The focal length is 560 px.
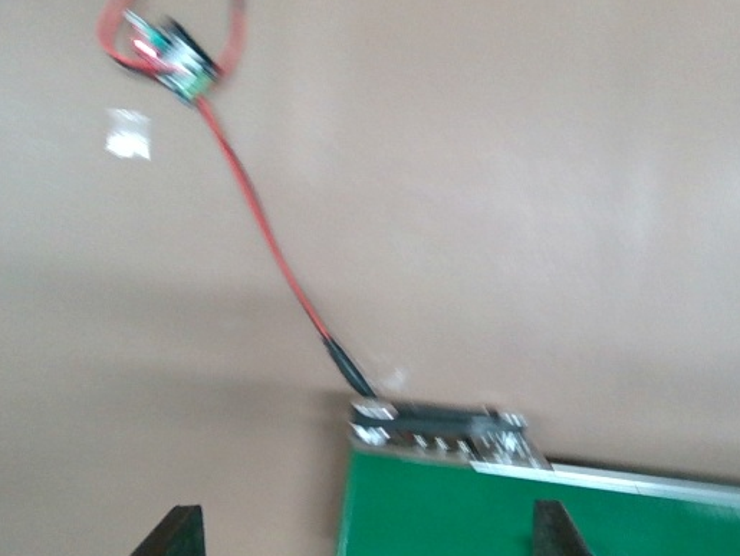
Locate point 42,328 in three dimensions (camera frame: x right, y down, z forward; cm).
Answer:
(-23.8, 3.7, 41.7)

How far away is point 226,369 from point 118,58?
0.756ft

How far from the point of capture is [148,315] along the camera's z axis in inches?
16.40

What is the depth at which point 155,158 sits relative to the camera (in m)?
0.409

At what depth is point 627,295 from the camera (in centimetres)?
41.3

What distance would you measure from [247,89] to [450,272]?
195 millimetres

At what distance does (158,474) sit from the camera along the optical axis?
16.69 inches

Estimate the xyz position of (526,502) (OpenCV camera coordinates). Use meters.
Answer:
(0.103, 0.148, 0.353)

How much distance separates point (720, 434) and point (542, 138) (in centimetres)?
27.5

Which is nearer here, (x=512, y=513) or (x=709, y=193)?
(x=512, y=513)

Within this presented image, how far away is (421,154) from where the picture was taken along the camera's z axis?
1.338 feet

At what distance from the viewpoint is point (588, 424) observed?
1.377 feet

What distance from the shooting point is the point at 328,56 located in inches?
15.90

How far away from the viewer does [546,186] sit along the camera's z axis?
1.340 feet

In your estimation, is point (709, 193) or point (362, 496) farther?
point (709, 193)

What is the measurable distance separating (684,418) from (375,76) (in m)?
0.354

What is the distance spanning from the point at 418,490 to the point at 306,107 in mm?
276

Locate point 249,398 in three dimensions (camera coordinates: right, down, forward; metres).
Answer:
(-0.090, 0.091, 0.420)

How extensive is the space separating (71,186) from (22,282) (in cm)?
7.8

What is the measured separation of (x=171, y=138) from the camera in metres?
0.408
